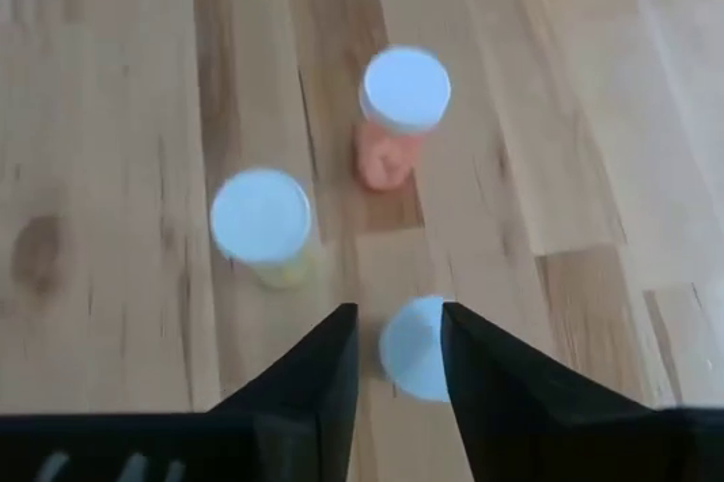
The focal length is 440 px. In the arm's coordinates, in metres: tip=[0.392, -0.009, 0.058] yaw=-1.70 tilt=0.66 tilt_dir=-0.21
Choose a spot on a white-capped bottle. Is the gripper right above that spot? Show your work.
White-capped bottle: pixel (413, 348)
Where the gripper would land: (409, 319)
Error right in the picture ≈ 0.001 m
Error up in the picture ≈ -0.007 m
Picture right, in the arm's axes = (cos(yaw), sin(yaw)) = (cos(-1.70), sin(-1.70)) = (-0.129, -0.992)
Picture up, in the arm's axes = (-sin(yaw), cos(yaw)) = (0.992, -0.129)
Move = error right * picture right + error up * picture up = 0.001 * (-0.129, -0.992) + (-0.007) * (0.992, -0.129) = (-0.007, 0.000) m
Target = tip + move = (0.392, -0.009) + (-0.007, 0.000) = (0.385, -0.009) m
Distance to move = sqrt((-0.007)^2 + 0.000^2) = 0.007 m
Lined up (within 0.02 m)? 0.007 < 0.02, so yes
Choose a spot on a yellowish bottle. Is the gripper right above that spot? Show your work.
Yellowish bottle: pixel (261, 223)
Where the gripper would land: (409, 319)
Error right in the picture ≈ -0.038 m
Error up in the picture ≈ 0.024 m
Picture right, in the arm's axes = (cos(yaw), sin(yaw)) = (cos(-1.70), sin(-1.70)) = (-0.129, -0.992)
Picture up, in the arm's axes = (-sin(yaw), cos(yaw)) = (0.992, -0.129)
Move = error right * picture right + error up * picture up = -0.038 * (-0.129, -0.992) + 0.024 * (0.992, -0.129) = (0.029, 0.035) m
Target = tip + move = (0.392, -0.009) + (0.029, 0.035) = (0.421, 0.026) m
Distance to move = sqrt(0.029^2 + 0.035^2) = 0.045 m
Lined up (within 0.02 m)? 0.045 >= 0.02, so no
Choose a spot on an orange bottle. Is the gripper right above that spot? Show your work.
Orange bottle: pixel (400, 116)
Where the gripper would land: (409, 319)
Error right in the picture ≈ -0.002 m
Error up in the picture ≈ 0.058 m
Picture right, in the arm's axes = (cos(yaw), sin(yaw)) = (cos(-1.70), sin(-1.70)) = (-0.129, -0.992)
Picture up, in the arm's axes = (-sin(yaw), cos(yaw)) = (0.992, -0.129)
Move = error right * picture right + error up * picture up = -0.002 * (-0.129, -0.992) + 0.058 * (0.992, -0.129) = (0.058, -0.005) m
Target = tip + move = (0.392, -0.009) + (0.058, -0.005) = (0.450, -0.014) m
Distance to move = sqrt(0.058^2 + (-0.005)^2) = 0.058 m
Lined up (within 0.02 m)? 0.058 >= 0.02, so no
